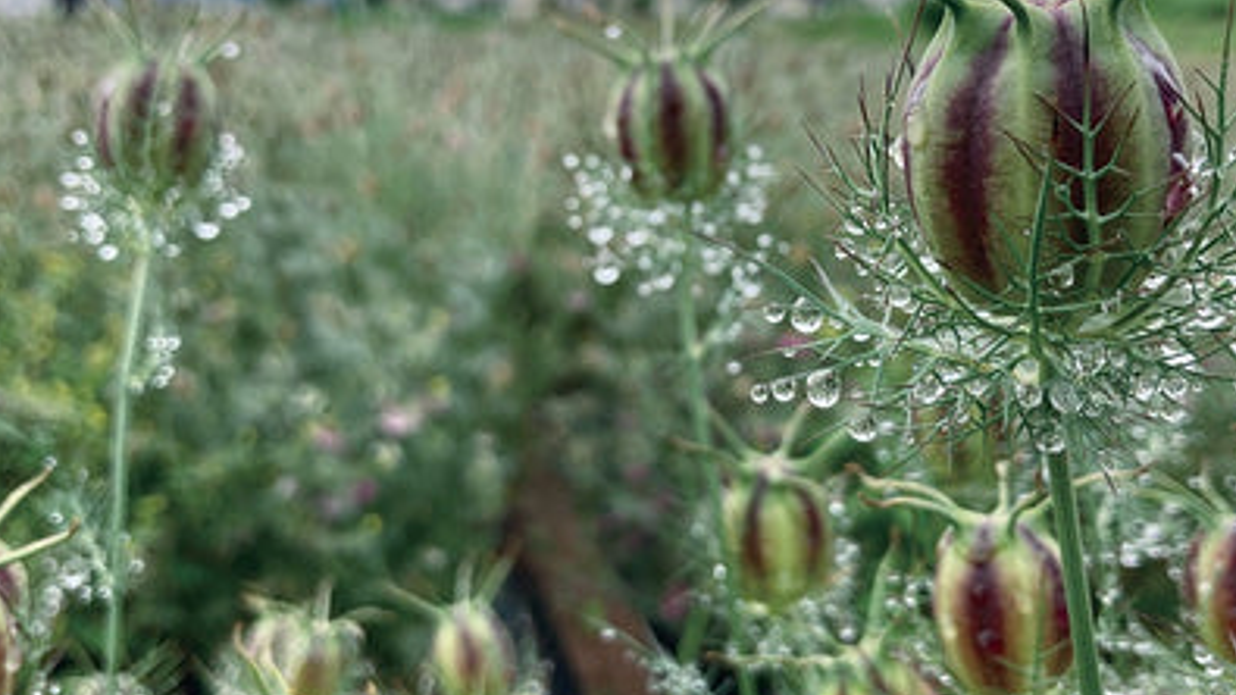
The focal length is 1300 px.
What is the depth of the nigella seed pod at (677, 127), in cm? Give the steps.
Edges: (674, 56), (674, 200)
Physical span ≈ 2.7 cm
Apparent span = 200 - 56 = 144 px
Depth = focal length * physical span / apparent span = 1300 * 2.7 / 144 = 24.4 cm
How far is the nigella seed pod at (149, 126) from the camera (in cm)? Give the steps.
Edges: (154, 57), (155, 196)
Physical span ≈ 2.5 cm
Apparent span = sqrt((155 - 154)^2 + (196 - 57)^2) = 139 px
Depth = focal length * physical span / apparent span = 1300 * 2.5 / 139 = 23.4 cm
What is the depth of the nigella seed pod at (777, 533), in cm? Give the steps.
Edges: (767, 458), (767, 605)
Physical span ≈ 2.4 cm
Apparent span = 605 - 458 = 147 px
Depth = focal length * physical span / apparent span = 1300 * 2.4 / 147 = 21.2 cm
